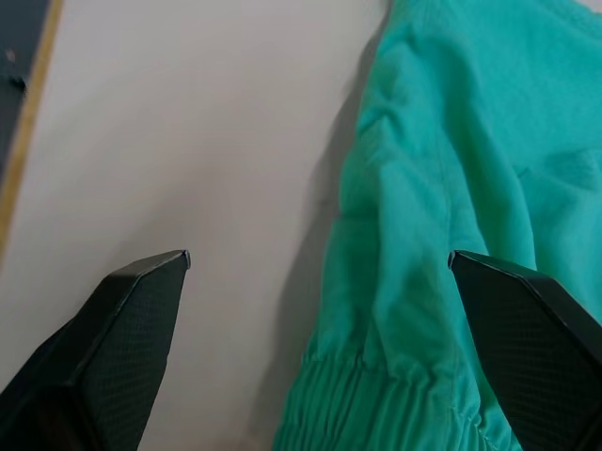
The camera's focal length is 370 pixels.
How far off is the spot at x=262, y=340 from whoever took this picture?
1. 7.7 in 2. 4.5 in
2.
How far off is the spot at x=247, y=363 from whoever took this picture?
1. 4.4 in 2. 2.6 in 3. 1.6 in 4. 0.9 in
1.
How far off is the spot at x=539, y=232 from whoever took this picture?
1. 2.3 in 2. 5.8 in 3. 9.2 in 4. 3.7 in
2.
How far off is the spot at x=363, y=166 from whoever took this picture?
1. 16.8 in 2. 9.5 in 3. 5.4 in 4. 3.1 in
3.
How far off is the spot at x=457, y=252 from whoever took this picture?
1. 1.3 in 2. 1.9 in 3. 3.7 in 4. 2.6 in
3.
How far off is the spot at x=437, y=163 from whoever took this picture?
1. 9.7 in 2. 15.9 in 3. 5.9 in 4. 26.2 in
3.
